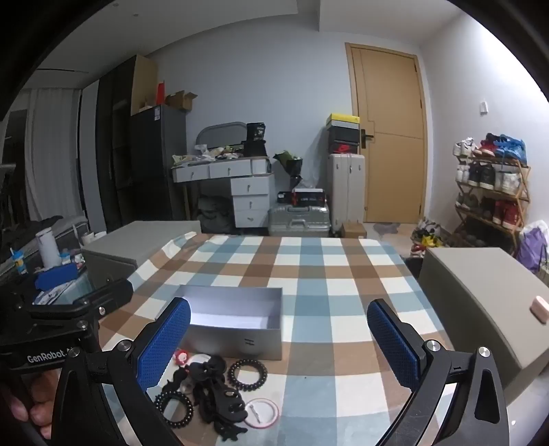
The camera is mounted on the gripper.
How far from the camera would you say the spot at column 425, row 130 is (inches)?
68.4 inches
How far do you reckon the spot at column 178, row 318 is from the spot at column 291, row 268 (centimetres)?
43.3 centimetres
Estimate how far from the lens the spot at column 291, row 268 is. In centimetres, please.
51.7 centimetres
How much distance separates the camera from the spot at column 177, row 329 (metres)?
0.089 metres
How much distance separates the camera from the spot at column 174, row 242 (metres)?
0.630 metres
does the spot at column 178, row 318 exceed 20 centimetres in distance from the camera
No
